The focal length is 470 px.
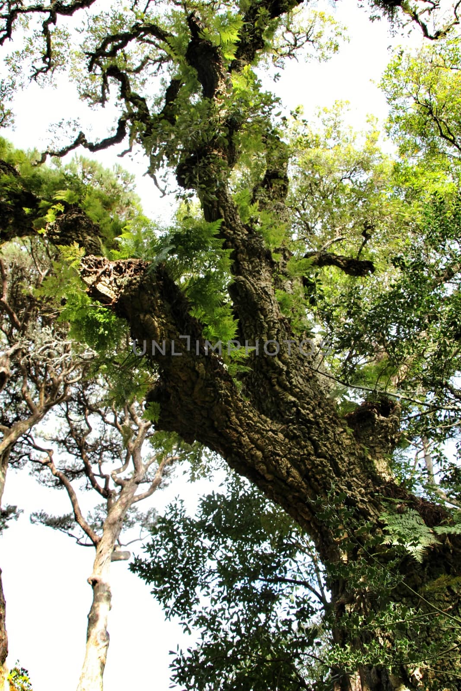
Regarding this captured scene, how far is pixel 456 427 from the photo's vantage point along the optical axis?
13.9 feet

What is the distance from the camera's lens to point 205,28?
5578mm

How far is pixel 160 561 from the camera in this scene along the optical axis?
4.44 m

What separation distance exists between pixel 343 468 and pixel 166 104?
16.6ft

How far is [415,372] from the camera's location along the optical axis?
4.22m

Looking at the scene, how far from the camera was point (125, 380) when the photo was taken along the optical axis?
371 cm

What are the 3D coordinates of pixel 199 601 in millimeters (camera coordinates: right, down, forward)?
(-279, 2293, 4254)

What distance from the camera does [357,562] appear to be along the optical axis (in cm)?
269

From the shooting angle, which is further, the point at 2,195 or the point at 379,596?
the point at 2,195

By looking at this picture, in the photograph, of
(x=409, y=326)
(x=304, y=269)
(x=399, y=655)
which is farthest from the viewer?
(x=304, y=269)

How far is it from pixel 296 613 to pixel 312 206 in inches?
244

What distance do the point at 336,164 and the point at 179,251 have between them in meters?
5.83

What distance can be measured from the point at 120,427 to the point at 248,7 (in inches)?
341

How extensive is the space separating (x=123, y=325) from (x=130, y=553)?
9317mm

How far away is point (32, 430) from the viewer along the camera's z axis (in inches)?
475

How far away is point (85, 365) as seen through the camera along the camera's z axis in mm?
10695

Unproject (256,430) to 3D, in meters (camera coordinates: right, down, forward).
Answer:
(0.19, 0.63, 3.52)

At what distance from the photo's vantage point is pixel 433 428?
13.3 ft

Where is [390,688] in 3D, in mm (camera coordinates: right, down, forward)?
(945, 2026, 2807)

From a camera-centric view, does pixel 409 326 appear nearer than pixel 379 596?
No

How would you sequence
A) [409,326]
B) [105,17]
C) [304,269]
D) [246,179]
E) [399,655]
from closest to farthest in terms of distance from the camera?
[399,655], [409,326], [304,269], [246,179], [105,17]

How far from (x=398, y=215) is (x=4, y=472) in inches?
364

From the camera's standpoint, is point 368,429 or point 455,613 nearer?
point 455,613
